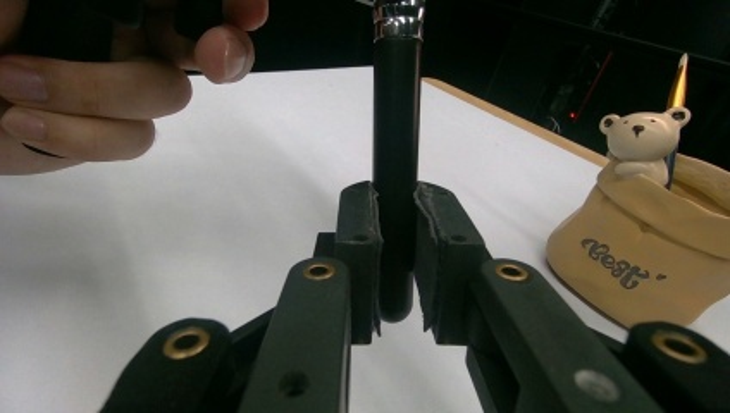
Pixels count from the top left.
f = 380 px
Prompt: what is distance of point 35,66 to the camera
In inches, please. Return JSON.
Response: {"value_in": 4.6}

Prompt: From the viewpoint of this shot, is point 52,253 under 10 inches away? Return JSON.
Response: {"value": true}

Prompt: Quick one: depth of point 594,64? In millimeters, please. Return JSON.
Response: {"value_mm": 1692}

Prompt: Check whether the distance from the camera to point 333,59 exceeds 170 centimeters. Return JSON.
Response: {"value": false}

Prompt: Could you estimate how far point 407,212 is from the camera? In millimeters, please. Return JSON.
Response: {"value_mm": 90}

